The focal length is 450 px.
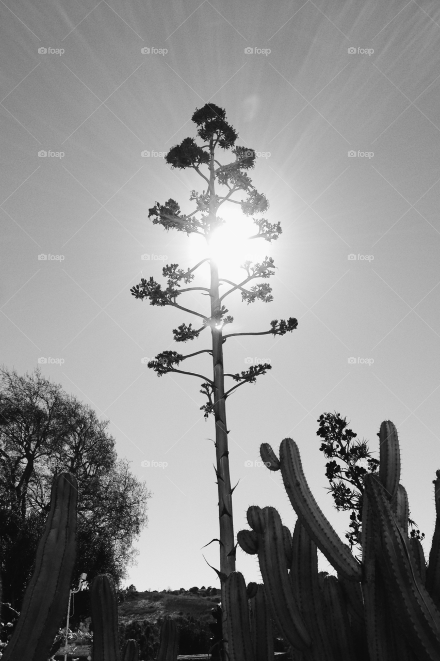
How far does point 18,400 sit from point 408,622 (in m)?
19.7

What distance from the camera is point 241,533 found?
433 centimetres

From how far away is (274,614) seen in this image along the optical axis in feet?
12.2

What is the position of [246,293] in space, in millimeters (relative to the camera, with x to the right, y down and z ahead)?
(638, -890, 10586)

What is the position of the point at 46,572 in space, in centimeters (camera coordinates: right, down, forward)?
(-94, 131, 241)

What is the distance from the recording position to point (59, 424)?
19.9 m

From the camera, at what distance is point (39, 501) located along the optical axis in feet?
59.8

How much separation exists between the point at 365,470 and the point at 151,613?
74.0 feet

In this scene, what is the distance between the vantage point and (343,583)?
3752 mm

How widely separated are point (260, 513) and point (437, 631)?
6.32ft

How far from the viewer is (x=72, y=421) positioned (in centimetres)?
2033

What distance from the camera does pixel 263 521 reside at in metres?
4.28

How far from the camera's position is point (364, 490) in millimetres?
3271

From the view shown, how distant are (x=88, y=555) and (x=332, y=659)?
16479 millimetres

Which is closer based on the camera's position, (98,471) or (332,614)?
(332,614)

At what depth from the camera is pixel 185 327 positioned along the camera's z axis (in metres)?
9.80

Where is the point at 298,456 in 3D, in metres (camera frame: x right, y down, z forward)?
(0.74, 1.19, 4.21)

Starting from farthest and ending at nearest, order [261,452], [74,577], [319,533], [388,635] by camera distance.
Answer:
[74,577] → [261,452] → [319,533] → [388,635]

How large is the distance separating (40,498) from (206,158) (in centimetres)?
1494

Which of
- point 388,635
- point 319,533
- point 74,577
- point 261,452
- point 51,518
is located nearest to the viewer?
point 51,518

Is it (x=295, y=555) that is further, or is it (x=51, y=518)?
(x=295, y=555)

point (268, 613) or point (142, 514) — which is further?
point (142, 514)

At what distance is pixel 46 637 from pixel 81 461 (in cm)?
1880
